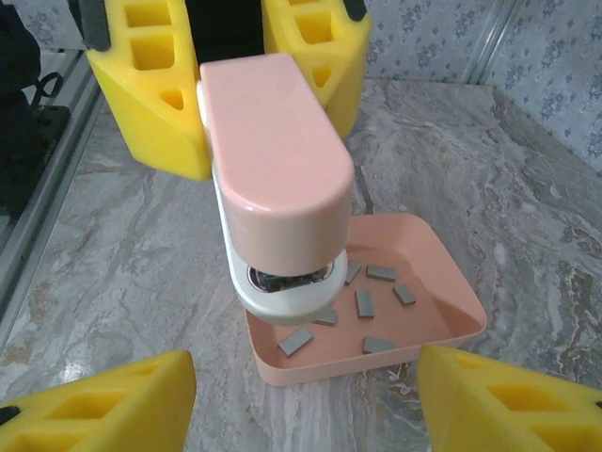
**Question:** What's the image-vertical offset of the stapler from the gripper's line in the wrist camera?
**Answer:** up: 56 mm

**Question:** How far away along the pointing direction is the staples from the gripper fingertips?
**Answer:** 191 mm

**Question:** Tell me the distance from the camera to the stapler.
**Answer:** 59 mm

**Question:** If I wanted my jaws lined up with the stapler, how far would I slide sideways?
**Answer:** left: 5 mm

